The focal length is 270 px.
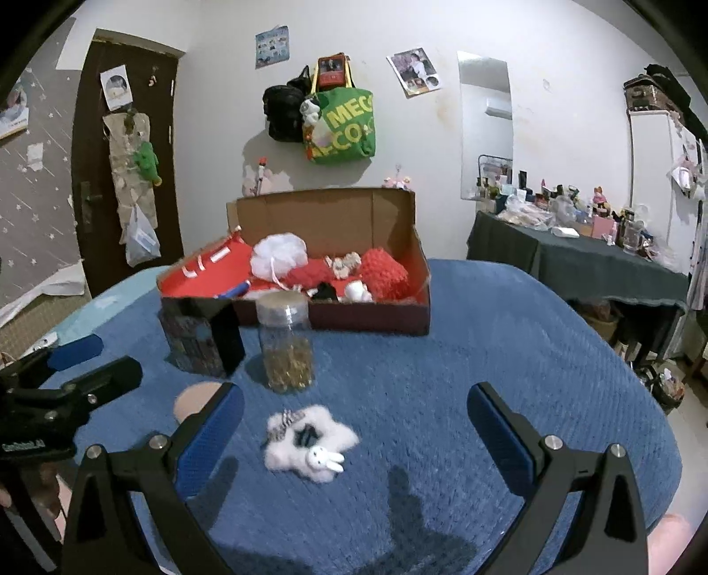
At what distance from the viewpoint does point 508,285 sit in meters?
0.414

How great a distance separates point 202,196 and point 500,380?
1788 millimetres

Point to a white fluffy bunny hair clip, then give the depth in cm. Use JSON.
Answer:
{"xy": [309, 445], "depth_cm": 15.7}

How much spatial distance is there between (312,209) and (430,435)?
1.457 ft

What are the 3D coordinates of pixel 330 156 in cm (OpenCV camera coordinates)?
(-11.4, -71.0, 113.6)

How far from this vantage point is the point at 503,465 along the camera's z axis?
6.9 centimetres

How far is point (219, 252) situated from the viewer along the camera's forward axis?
459mm

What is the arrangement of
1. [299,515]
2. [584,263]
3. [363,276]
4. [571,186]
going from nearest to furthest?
[299,515] < [363,276] < [584,263] < [571,186]

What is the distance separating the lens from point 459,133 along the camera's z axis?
1103mm

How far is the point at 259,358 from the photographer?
257 millimetres

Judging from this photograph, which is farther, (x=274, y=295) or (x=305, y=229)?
(x=305, y=229)

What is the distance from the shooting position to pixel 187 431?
0.222ft

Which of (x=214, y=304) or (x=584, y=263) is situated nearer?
(x=214, y=304)

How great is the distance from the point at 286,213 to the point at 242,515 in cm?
49.6

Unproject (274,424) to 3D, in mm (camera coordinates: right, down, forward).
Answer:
(-56, 82, 171)

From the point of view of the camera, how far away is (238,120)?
1177mm

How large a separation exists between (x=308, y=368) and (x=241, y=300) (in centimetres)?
12.2

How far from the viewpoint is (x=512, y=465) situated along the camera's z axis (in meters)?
0.064
